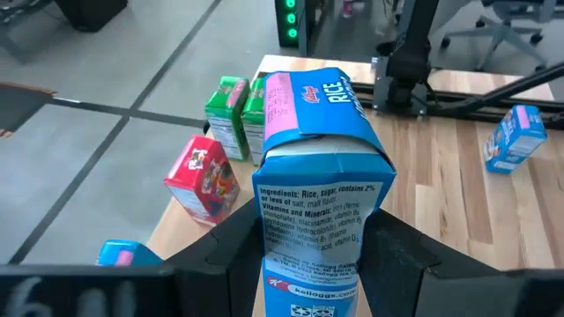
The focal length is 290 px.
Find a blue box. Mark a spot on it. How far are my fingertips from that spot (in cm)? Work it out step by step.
Where the fingertips would meet: pixel (310, 210), depth ≈ 11.0 cm
Blue box: pixel (319, 194), depth ≈ 7.8 cm
Forward = object depth − fingertip depth = 7.8 − 11.0 = -3.2 cm
Right of the fingertips ≈ 0.0 cm
Down from the fingertips ≈ -1.0 cm
Straight-line distance = √(forward² + right² + down²) = √((-3.2)² + 0.0² + (-1.0)²) = 3.4 cm
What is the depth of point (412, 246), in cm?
6.7
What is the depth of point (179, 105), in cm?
205.0
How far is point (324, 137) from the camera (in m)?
0.08
